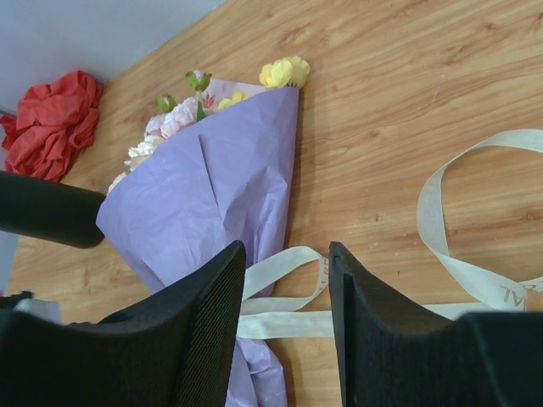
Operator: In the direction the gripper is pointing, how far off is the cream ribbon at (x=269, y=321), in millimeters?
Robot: 43
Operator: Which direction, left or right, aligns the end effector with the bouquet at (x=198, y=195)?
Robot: left
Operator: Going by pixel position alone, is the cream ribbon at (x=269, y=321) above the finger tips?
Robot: no
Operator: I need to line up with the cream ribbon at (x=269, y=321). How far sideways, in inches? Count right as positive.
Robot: -0.9
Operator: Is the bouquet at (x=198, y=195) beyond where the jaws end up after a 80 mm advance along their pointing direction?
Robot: yes
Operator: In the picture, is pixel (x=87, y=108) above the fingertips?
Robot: yes
